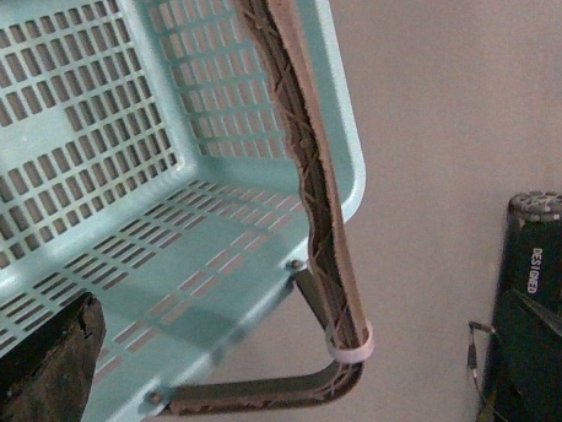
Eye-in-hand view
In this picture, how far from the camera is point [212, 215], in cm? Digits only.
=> 43.9
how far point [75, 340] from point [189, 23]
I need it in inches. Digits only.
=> 15.7
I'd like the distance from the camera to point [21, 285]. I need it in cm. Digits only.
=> 39.2
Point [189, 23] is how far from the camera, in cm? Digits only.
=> 43.4
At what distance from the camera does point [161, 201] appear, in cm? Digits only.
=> 48.1
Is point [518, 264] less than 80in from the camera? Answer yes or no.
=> Yes.
